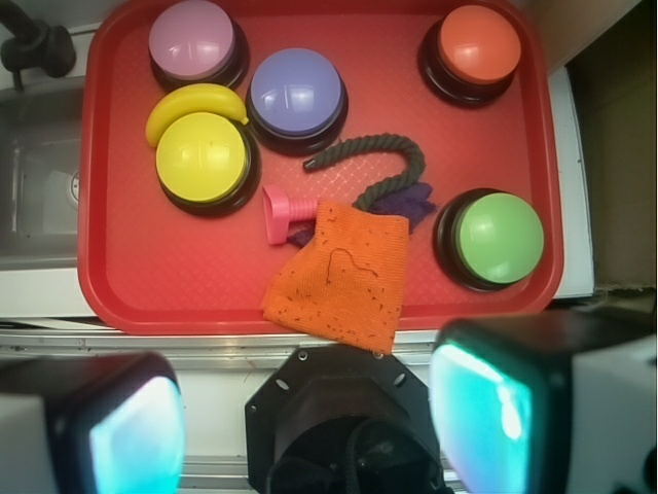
does the orange knitted cloth at (x=338, y=272) exceed 21 inches in distance from the camera
Nope.

The red tray at (x=114, y=268) is how far from the camera? (Unit: inches) Just the number.
10.8

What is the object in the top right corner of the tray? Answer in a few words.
An orange push button

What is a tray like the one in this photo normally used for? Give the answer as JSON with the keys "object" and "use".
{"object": "tray", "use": "holding and carrying several items together, such as food and dishes"}

Estimate the distance from the camera to the surface at (x=581, y=120). (Unit: inches) Just the number.
11.6

Camera-to-orange button at (x=477, y=42) range? (Unit: inches) Just the number.
9.9

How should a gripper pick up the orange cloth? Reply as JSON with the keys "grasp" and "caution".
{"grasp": "pinch a raised fold or a free edge of the fabric", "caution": "lift slowly so that nearby items are not dragged along"}

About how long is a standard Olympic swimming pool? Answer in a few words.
50 metres

